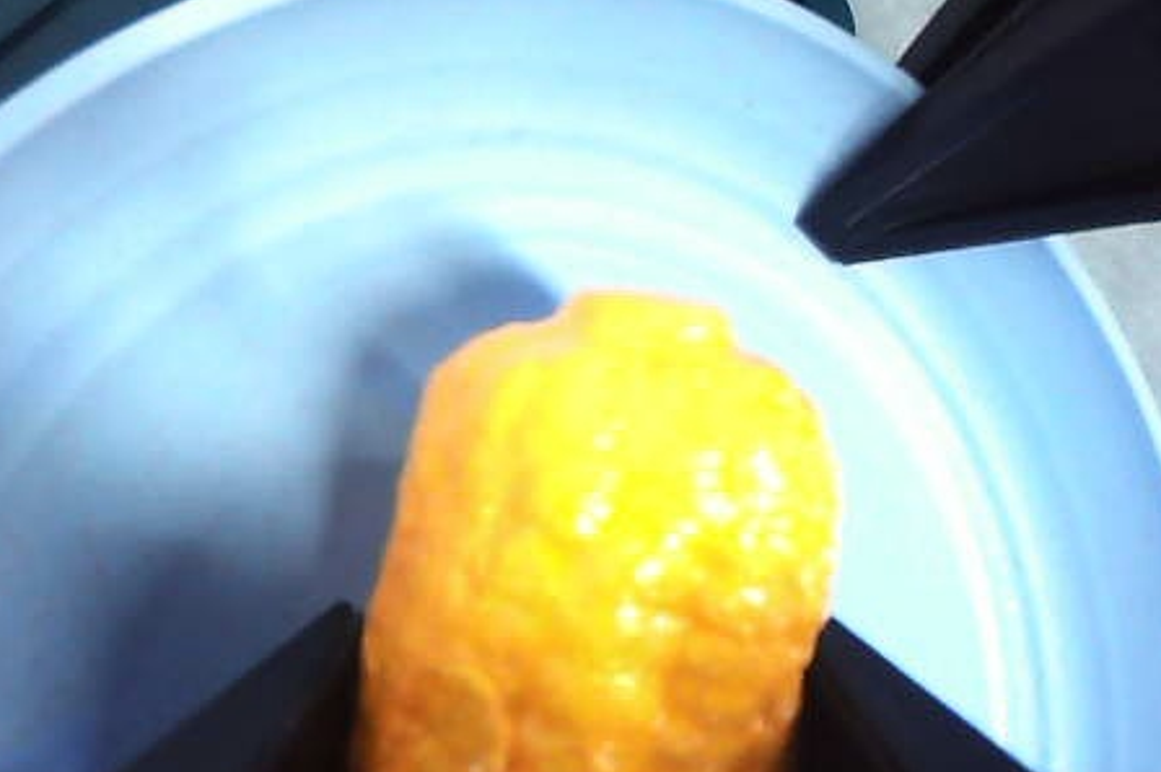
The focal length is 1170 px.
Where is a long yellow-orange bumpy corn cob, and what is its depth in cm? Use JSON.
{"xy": [599, 599], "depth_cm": 9.2}
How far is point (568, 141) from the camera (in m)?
0.177
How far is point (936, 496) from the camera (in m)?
0.199
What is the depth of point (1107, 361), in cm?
18.7
